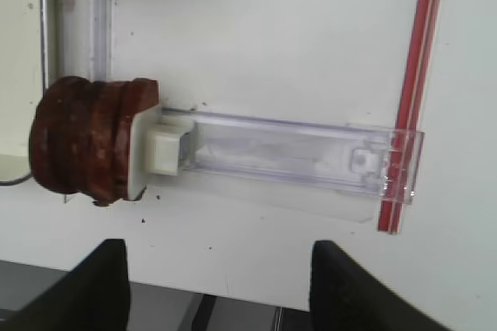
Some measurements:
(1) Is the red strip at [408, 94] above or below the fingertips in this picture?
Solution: above
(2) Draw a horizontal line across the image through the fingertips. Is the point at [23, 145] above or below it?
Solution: above
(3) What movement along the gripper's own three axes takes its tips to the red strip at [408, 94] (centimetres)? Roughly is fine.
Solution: 10 cm to the right; 2 cm up; 11 cm forward
